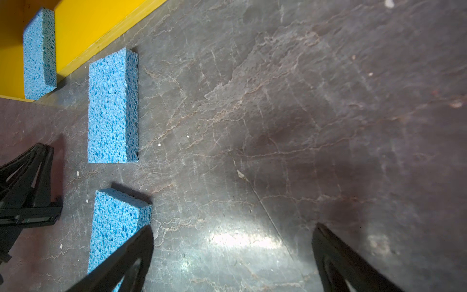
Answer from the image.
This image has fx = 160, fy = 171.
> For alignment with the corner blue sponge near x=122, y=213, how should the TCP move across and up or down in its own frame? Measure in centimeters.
left: 11.0cm, then down: 5.2cm
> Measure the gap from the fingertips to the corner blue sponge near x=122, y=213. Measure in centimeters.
about 13.6cm
